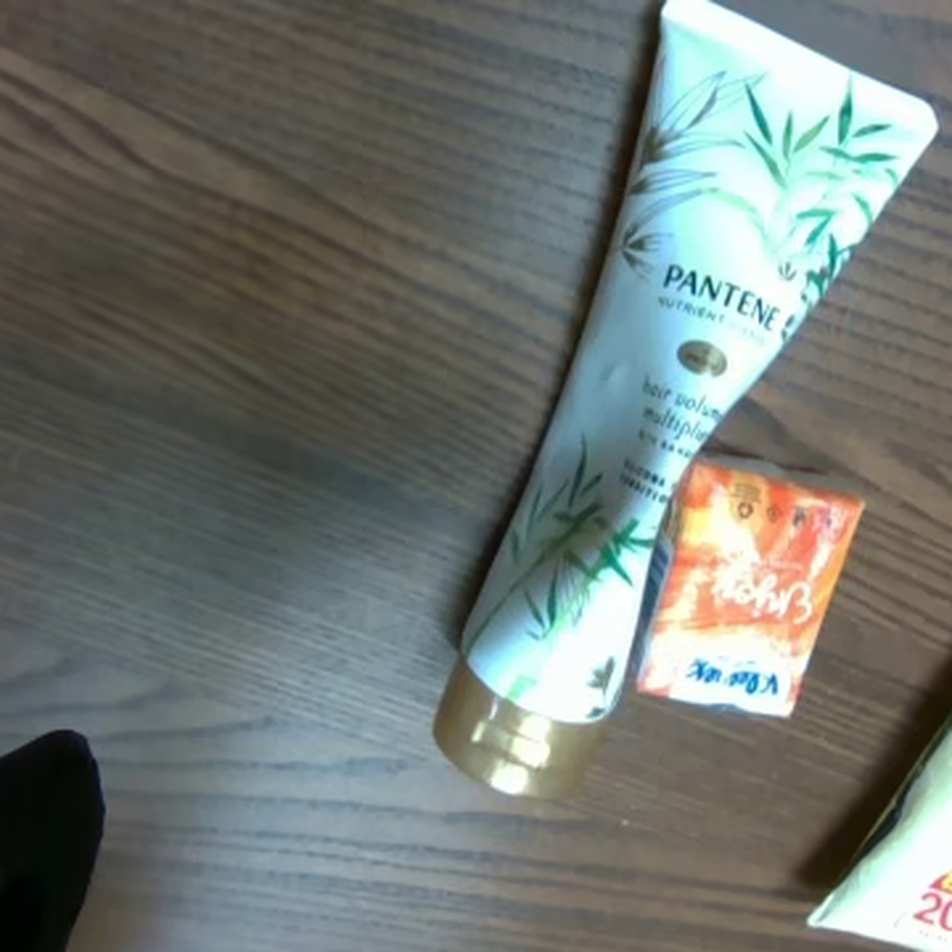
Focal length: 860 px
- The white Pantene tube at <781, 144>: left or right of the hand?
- Right
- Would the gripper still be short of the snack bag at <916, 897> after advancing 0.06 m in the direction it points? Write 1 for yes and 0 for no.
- 1
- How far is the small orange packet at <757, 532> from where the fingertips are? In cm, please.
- ~16.4 cm
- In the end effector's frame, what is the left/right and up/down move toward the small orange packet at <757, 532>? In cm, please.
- Right 6.4 cm / down 5.0 cm
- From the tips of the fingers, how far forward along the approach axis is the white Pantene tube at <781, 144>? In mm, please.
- ~156 mm
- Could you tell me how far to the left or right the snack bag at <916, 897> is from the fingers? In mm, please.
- Right 134 mm
